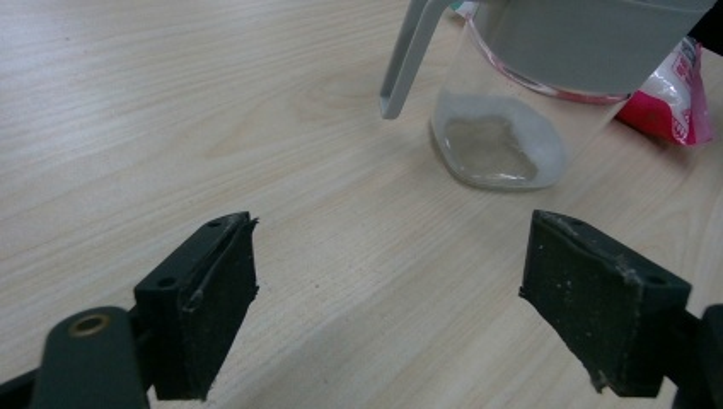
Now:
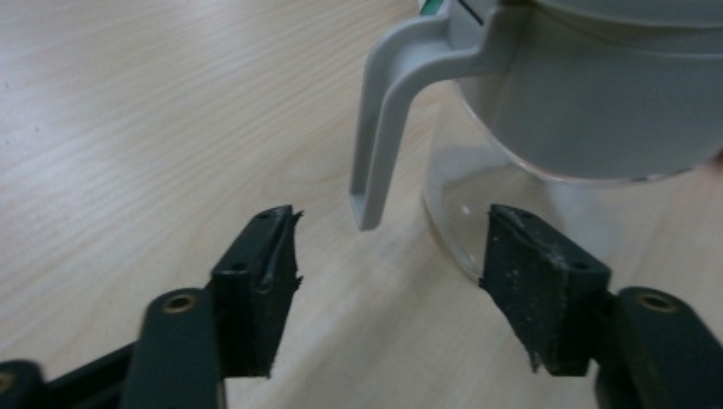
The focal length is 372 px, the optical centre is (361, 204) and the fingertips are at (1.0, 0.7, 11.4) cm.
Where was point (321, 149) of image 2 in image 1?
[355, 77]
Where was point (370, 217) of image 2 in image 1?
[392, 111]
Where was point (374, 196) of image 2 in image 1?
[396, 99]
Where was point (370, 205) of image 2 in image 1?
[393, 104]
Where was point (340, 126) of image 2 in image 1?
[372, 65]
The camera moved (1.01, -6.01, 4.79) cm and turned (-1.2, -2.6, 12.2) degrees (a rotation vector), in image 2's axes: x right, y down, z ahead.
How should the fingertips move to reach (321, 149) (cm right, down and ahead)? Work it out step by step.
Same point in image 1: (355, 77)
Lens distortion: small
Corrected for the turn = (355, 77) rotated by (1.2, 2.6, -12.2) degrees = (344, 71)
Parallax in y = 71 - 149 = -78 px
Pixels from centre = 71 - 204 = -133 px
Depth = (focal length * move down - pixels from centre * move ahead) / parallax = (372 * (-6.01) - (-133) * 4.79) / (-78) = (-2235.72 - (-637.07)) / (-78) = -1598.65 / (-78) = 20.5 cm
Right of the camera = (x - centre x) * depth / focal length = (321 - 361) * 20.5 / 372 = -2.2 cm
Down from the camera = (y - centre y) * depth / focal length = (149 - 204) * 20.5 / 372 = -3.0 cm
From the fingertips = (right, down, depth) - fingertips = (-2.2, -3.0, 20.5) - (1.0, 0.7, 11.4) = (-3.2, -3.7, 9.1) cm
Between the fingers? no
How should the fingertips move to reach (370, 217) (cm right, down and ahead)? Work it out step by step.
Same point in image 1: (392, 111)
Lens distortion: small
Corrected for the turn = (392, 111) rotated by (1.2, 2.6, -12.2) degrees = (388, 96)
Parallax in y = 96 - 217 = -121 px
Pixels from centre = 96 - 204 = -108 px
Depth = (focal length * move down - pixels from centre * move ahead) / parallax = (372 * (-6.01) - (-108) * 4.79) / (-121) = (-2235.72 - (-517.32)) / (-121) = -1718.4 / (-121) = 14.2 cm
Right of the camera = (x - centre x) * depth / focal length = (370 - 361) * 14.2 / 372 = 0.3 cm
Down from the camera = (y - centre y) * depth / focal length = (217 - 204) * 14.2 / 372 = 0.5 cm
From the fingertips = (right, down, depth) - fingertips = (0.3, 0.5, 14.2) - (1.0, 0.7, 11.4) = (-0.7, -0.2, 2.8) cm
Between the fingers? no
